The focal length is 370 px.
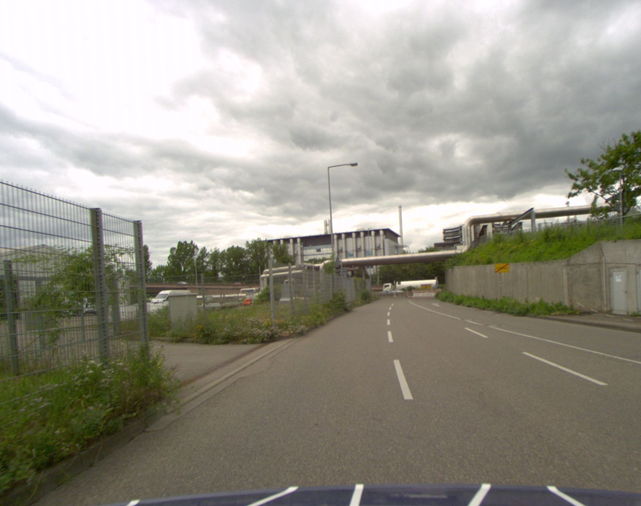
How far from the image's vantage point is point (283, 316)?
43.9 feet

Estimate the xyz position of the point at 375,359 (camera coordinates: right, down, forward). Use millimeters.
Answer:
(1280, 2448, 8261)

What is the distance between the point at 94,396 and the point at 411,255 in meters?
45.3

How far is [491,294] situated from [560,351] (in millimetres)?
20880

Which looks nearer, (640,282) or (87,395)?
(87,395)

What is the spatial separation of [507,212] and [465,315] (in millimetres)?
29228

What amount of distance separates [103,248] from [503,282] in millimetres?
25141

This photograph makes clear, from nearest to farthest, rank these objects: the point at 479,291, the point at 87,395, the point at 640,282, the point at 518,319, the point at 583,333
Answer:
the point at 87,395 < the point at 583,333 < the point at 640,282 < the point at 518,319 < the point at 479,291

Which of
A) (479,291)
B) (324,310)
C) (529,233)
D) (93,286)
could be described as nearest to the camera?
(93,286)

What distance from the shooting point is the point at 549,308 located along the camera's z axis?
1676 cm

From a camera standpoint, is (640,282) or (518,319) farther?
(518,319)

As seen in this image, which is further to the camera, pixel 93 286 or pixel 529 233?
pixel 529 233

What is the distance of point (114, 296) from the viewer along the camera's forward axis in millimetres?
5331

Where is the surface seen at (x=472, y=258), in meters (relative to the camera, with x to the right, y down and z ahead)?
(15.22, 0.55, 35.98)

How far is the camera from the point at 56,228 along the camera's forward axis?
176 inches

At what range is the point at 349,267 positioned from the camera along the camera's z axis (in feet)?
176

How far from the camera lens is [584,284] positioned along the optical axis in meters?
16.1

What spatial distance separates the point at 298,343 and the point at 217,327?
2.85 m

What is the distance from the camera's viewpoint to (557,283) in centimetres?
1779

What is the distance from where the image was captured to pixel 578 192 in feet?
80.1

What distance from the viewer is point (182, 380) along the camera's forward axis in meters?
7.51

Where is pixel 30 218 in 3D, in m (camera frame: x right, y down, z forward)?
(-2.85, -0.31, 4.14)

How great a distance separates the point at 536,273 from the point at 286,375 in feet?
59.0
